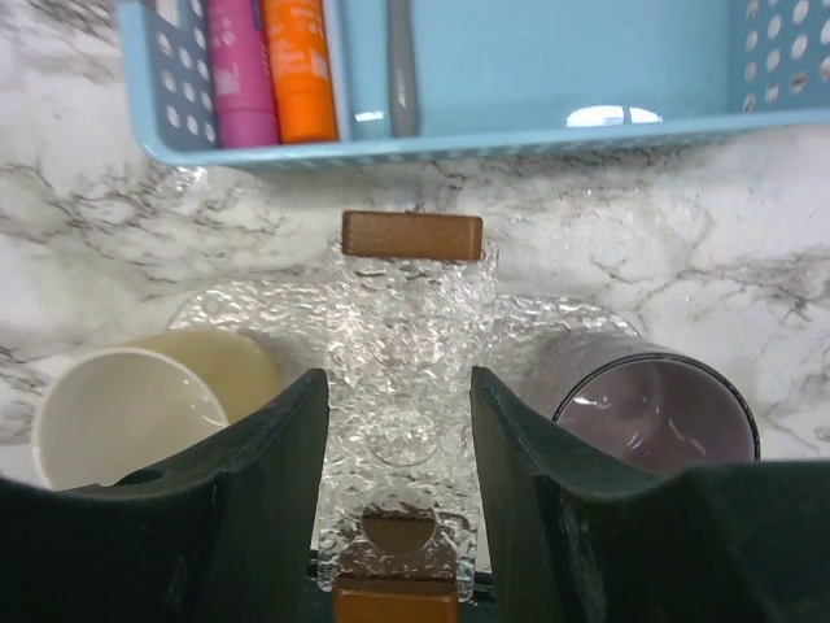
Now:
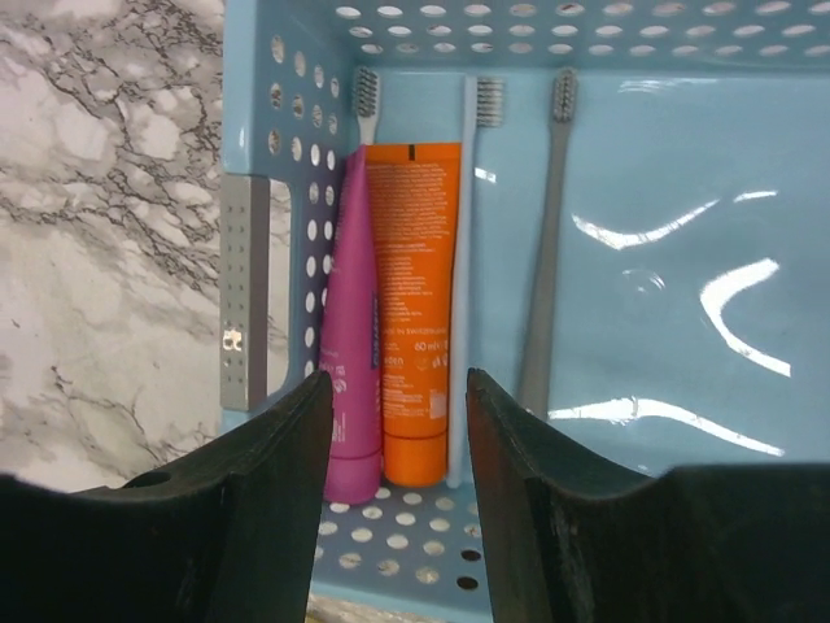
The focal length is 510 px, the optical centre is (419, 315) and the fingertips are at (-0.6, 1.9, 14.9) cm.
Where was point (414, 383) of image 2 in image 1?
[295, 43]
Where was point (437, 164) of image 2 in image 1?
out of view
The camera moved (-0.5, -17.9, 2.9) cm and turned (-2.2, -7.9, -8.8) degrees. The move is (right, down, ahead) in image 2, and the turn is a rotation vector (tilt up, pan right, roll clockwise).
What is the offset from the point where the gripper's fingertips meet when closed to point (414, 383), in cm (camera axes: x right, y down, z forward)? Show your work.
In image 1: (295, 43)
Lens distortion: small
Corrected for the turn = (295, 43) rotated by (2.2, 7.9, 8.8) degrees = (410, 12)
Disparity in y = 12 − 383 = -371 px
Pixels from centre = 12 − 315 = -303 px
Depth = (focal length × move down − pixels from centre × move ahead) / disparity = (510 × (-17.9) − (-303) × 2.9) / (-371) = (-9129 − (-878.7)) / (-371) = -8250.3 / (-371) = 22.2 cm
Right of the camera = (x − centre x) × depth / focal length = (414 − 419) × 22.2 / 510 = -0.2 cm
Down from the camera = (y − centre y) × depth / focal length = (383 − 315) × 22.2 / 510 = 3.0 cm
From the fingertips = (right, down, depth) − fingertips = (-0.2, 3.0, 22.2) − (-0.6, 1.9, 14.9) = (0.4, 1.1, 7.3) cm
Would the fingertips close on that exact spot? no
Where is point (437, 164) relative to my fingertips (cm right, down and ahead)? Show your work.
In image 1: out of view, so can't triangulate
Depth ≈ 22.1 cm
Right of the camera = (x − centre x) × depth / focal length = (437 − 419) × 22.1 / 510 = 0.8 cm
Down from the camera = (y − centre y) × depth / focal length = (164 − 315) × 22.1 / 510 = -6.5 cm
From the fingertips = (right, down, depth) − fingertips = (0.8, -6.5, 22.1) − (-0.6, 1.9, 14.9) = (1.4, -8.4, 7.2) cm
Would the fingertips close on that exact spot? no
